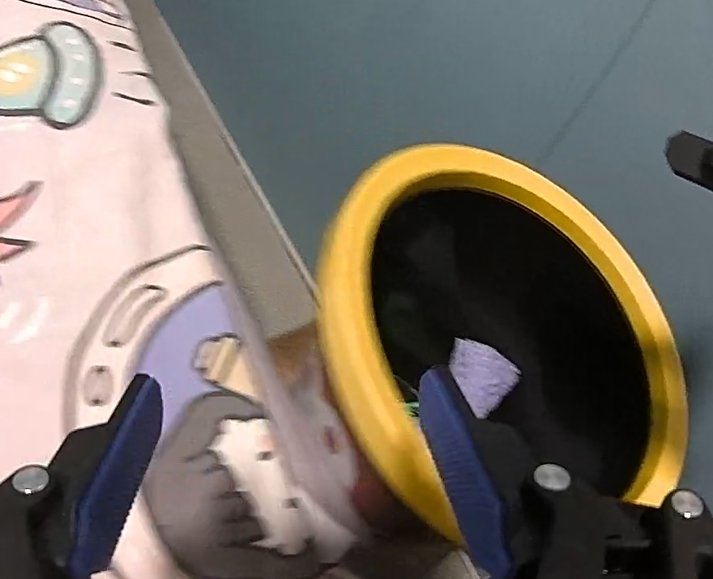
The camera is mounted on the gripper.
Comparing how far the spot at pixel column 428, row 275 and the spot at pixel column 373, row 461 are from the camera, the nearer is the spot at pixel column 373, row 461.
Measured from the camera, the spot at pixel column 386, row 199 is 27.4 cm away.
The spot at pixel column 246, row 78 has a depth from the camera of 92.0 cm.
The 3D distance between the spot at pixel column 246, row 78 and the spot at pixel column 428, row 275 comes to 73.1 cm.
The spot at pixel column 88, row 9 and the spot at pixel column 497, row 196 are 43.8 cm apart.
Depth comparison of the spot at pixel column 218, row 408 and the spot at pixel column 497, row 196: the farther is the spot at pixel column 497, row 196.
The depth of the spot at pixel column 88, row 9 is 39.9 cm.
